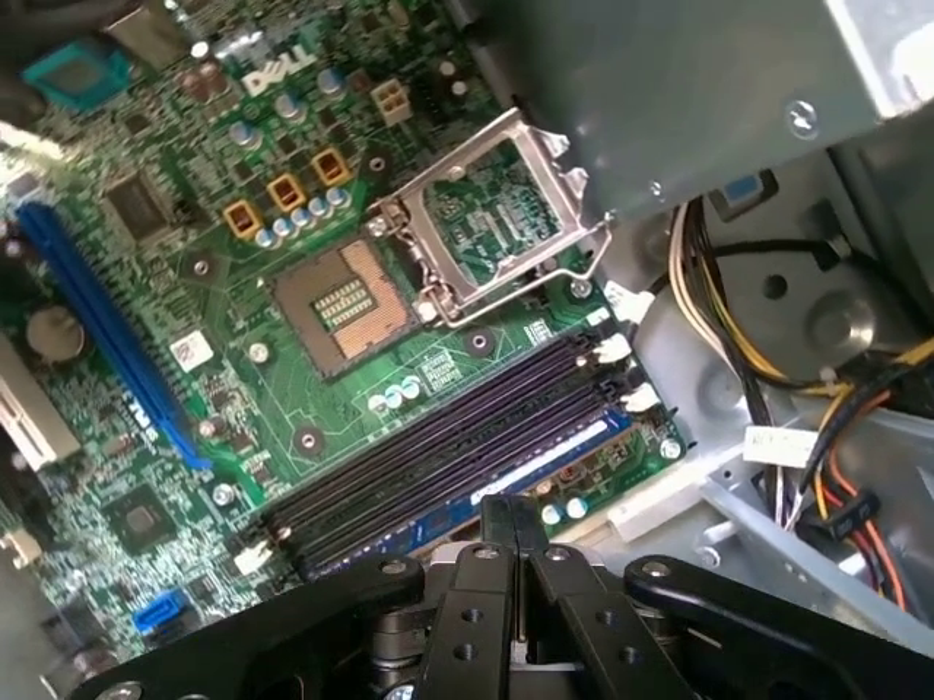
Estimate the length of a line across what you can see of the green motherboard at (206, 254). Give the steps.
Physical size ≈ 15.7 cm
Edges: (88, 112), (366, 446)
Apparent size = sqrt((366 - 88)^2 + (446 - 112)^2) = 435 px
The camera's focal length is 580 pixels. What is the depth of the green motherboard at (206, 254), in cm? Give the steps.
Depth = focal length * physical size / apparent size = 580 * 15.7 / 435 = 20.9 cm
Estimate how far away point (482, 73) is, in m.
0.209
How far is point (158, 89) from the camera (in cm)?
20.5
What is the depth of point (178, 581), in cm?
22.3
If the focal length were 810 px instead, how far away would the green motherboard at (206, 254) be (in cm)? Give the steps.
Depth = focal length * physical size / apparent size = 810 * 15.7 / 435 = 29.2 cm
